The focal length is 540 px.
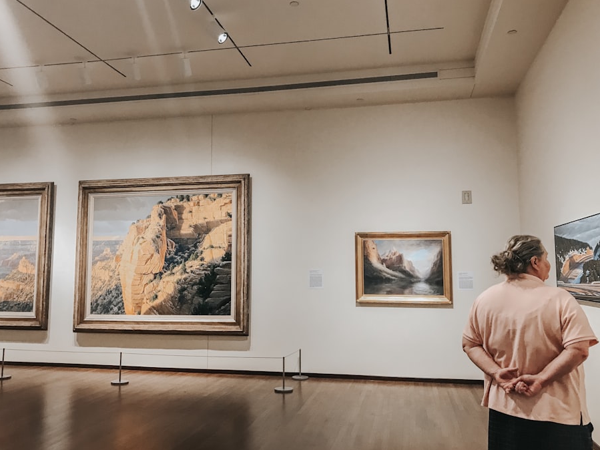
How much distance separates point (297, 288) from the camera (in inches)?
352

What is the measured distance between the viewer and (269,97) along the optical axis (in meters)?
8.82

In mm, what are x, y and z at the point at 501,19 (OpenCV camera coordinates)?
(2286, -2328, 6099)

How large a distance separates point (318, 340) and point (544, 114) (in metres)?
4.75

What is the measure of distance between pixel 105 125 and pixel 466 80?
645cm

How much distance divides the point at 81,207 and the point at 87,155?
3.30 feet

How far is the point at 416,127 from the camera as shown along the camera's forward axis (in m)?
8.83

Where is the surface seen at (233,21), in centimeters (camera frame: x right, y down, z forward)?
(-86, -261, 686)

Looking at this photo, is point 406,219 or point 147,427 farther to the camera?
point 406,219

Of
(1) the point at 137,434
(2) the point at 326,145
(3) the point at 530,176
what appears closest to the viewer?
(1) the point at 137,434

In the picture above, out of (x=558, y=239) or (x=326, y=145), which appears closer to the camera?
(x=558, y=239)

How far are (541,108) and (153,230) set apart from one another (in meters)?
6.50

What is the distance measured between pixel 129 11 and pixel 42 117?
14.2ft

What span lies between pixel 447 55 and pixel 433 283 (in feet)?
11.4

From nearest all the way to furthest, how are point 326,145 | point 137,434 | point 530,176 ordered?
1. point 137,434
2. point 530,176
3. point 326,145

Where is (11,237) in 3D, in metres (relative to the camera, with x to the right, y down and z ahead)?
(-5.53, 0.24, 10.20)

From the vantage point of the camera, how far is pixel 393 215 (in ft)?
28.7

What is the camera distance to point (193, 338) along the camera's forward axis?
921cm

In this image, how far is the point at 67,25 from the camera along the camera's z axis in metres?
6.95

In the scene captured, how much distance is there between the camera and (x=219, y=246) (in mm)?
9269

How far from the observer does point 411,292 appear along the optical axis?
28.1 feet

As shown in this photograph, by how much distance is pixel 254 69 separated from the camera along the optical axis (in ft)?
27.8
